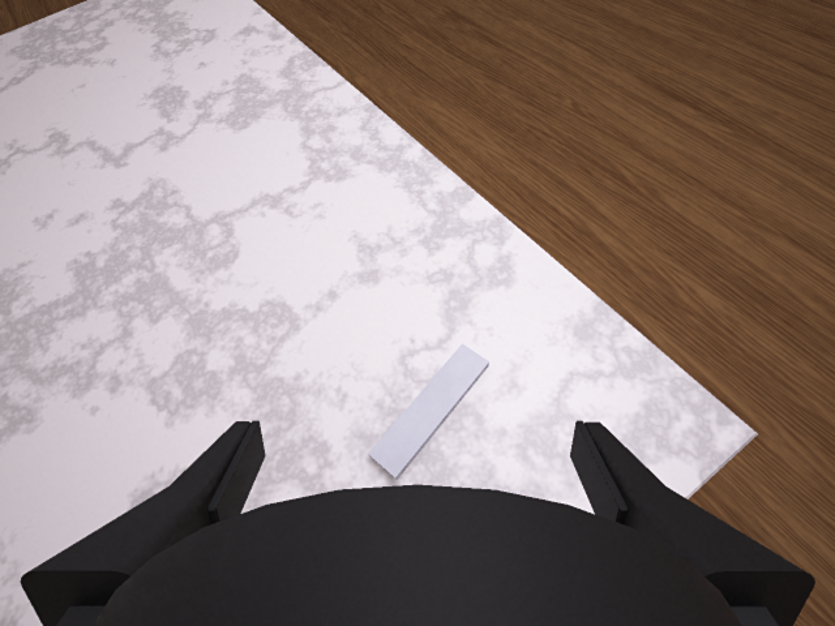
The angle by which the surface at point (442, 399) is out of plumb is 90 degrees.
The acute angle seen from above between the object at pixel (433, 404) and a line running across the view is 50 degrees.
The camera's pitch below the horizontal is 59 degrees.
